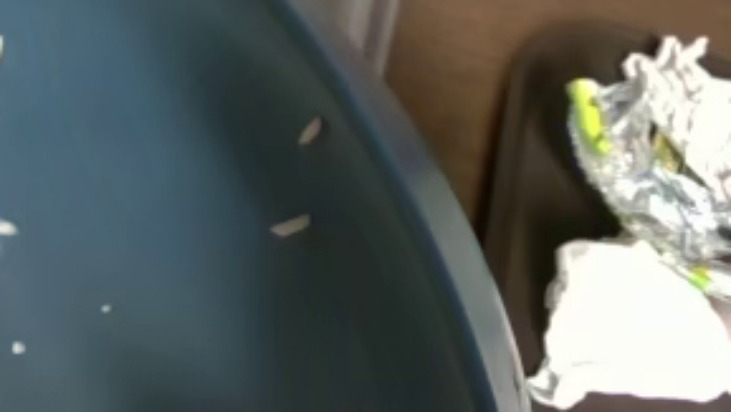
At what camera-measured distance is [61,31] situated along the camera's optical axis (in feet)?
0.45

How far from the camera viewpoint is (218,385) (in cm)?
13.5

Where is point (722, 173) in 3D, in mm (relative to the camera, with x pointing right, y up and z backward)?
(146, 14, -319)

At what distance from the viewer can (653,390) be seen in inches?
11.06

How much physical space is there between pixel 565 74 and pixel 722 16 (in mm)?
105

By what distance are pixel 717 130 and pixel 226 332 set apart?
0.24 meters

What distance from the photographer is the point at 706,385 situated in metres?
0.27

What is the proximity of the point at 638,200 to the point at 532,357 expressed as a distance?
2.78 inches

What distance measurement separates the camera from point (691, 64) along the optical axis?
1.042 ft

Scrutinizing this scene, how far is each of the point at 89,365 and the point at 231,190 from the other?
40 mm

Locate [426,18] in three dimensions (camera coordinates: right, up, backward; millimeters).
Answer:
(27, 81, -358)

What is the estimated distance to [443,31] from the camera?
0.36m

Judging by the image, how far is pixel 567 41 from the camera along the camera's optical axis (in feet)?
1.18

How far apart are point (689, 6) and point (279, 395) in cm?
33.5

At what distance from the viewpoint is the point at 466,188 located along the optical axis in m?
0.33

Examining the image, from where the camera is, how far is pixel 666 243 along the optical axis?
0.918ft

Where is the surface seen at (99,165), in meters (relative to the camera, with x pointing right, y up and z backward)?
(-0.041, 0.006, -0.139)
